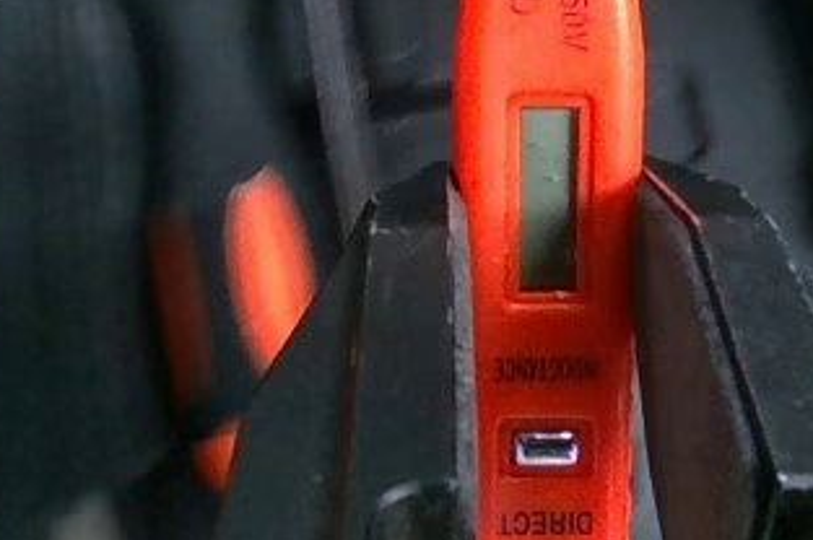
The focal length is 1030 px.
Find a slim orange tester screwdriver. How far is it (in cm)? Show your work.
Position in the image: (544, 9)
Edges: (455, 83), (645, 83)
Span in the image = 645 - 455 = 190 px
True span ≈ 1.6 cm
Depth = focal length * true span / span in the image = 1030 * 1.6 / 190 = 8.7 cm
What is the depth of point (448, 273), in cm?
7.7
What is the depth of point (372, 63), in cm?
16.2
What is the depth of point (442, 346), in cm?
6.7
